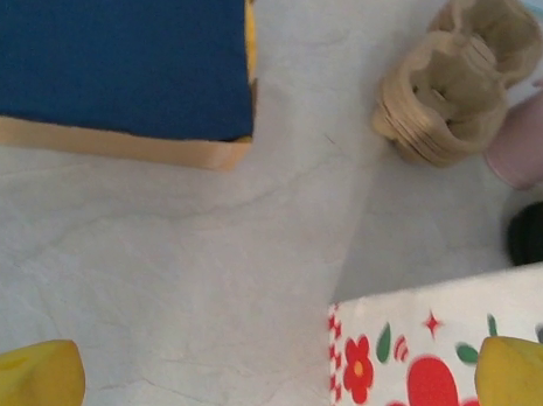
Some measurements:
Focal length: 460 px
Q1. The surface at <27, 302> is how far from the camera? Use a full sentence.
A1. The range from the camera to the surface at <27, 302> is 307 millimeters.

Q2. Has the kraft cardboard tray at <83, 137> got more than 140 millimeters of space between it and the camera? True or false?
A2. True.

Q3. What distance is the surface at <389, 113> from the camera at? Tell me briefly.
A3. The scene depth at the surface at <389, 113> is 403 millimeters.

Q4. Am I right that the surface at <363, 55> is closer to the camera than the surface at <197, 373>, or not? True or false?
A4. False.

Q5. What depth would a depth sensor at the camera report for the surface at <304, 75>? Use a full sentence.
A5. The camera is separated from the surface at <304, 75> by 446 millimeters.

